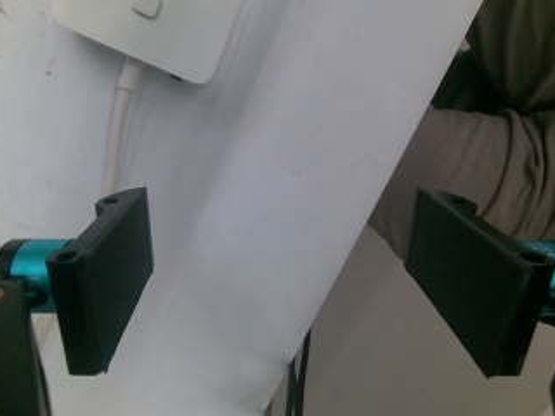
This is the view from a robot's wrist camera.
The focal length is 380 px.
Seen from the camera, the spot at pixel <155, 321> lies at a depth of 26 centimetres.
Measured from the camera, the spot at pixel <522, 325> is 8 centimetres away.
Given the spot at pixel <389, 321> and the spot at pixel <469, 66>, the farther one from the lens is the spot at pixel <389, 321>.
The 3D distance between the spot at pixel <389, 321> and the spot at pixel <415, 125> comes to 91 centimetres.
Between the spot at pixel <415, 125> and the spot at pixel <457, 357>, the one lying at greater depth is the spot at pixel <457, 357>.
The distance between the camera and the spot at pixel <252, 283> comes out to 26 centimetres.
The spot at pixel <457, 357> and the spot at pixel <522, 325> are 121 centimetres apart.
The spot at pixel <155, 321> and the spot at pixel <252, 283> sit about 7 centimetres from each other.
